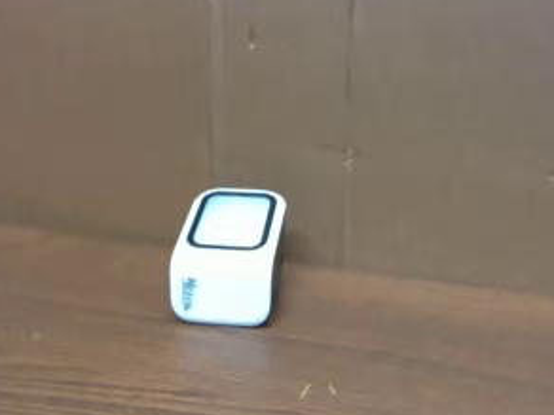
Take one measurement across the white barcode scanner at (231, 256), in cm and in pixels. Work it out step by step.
Real size ≈ 9.1 cm
Edges: (176, 251), (280, 261)
Apparent size = √((280 - 176)² + (261 - 251)²) = 104 px
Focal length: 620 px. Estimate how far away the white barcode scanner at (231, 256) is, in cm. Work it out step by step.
Distance from the camera = focal length · real size / apparent size = 620 · 9.1 / 104 = 54.2 cm
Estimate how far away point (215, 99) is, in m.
0.641
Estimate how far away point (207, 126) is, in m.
0.656
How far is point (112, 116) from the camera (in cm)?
69.3
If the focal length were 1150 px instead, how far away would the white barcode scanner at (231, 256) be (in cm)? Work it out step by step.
Distance from the camera = focal length · real size / apparent size = 1150 · 9.1 / 104 = 100.6 cm
